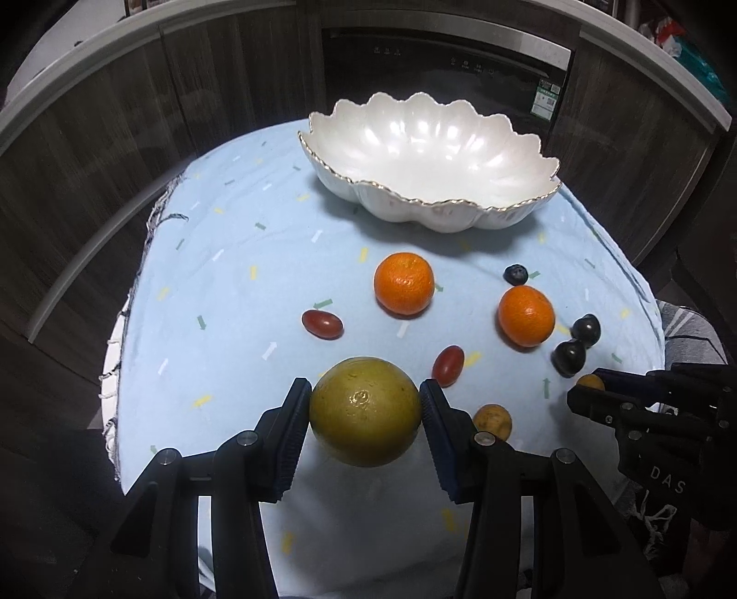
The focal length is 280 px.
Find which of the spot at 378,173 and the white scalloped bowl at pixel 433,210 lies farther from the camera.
The spot at 378,173.
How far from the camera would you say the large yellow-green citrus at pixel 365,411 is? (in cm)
9.3 cm.
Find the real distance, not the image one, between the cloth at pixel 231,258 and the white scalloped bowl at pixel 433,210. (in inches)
7.2 in.
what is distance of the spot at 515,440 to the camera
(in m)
0.154 m.
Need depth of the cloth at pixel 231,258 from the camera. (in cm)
23.9 cm.
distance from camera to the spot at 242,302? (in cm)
21.4 cm.
